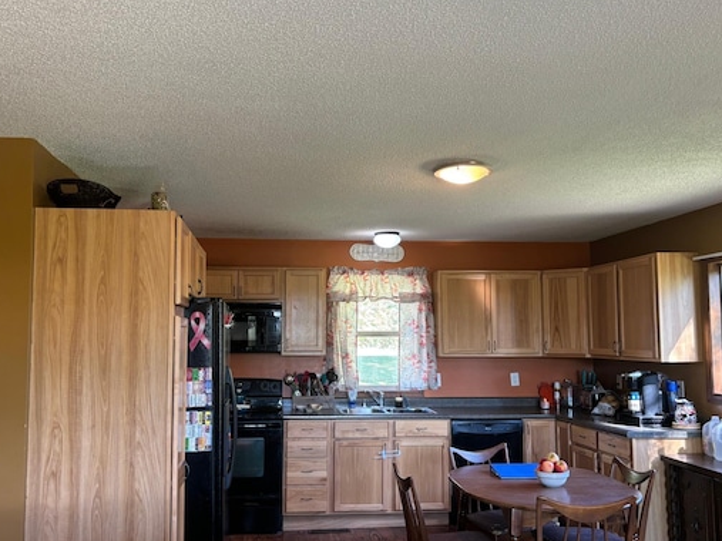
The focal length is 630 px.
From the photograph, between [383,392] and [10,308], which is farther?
[383,392]

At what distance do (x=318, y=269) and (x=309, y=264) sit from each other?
0.78ft

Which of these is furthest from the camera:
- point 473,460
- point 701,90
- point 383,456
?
point 383,456

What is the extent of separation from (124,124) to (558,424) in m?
4.14

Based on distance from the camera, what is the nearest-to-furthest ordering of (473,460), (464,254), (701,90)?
(701,90) → (473,460) → (464,254)

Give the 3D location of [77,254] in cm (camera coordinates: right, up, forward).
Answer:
(-126, 7, 275)

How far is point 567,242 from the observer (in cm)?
613

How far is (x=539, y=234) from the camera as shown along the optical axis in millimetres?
5626

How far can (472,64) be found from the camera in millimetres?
2120

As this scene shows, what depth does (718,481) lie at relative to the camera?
365cm

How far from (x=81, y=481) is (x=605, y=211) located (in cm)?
380

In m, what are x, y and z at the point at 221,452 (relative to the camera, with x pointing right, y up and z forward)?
(-0.77, -1.00, 3.42)

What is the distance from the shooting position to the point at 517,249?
6071 mm

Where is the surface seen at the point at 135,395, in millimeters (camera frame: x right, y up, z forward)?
(-994, -550, 2731)

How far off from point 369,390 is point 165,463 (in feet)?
10.6

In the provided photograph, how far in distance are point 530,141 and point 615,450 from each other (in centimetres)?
247

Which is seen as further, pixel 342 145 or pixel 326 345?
pixel 326 345

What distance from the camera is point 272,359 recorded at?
5.68 meters

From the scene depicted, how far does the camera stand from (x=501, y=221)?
4961mm

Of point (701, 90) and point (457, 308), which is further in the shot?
point (457, 308)

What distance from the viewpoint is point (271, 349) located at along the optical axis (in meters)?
5.30

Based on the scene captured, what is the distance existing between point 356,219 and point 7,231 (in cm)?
262

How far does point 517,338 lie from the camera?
569cm
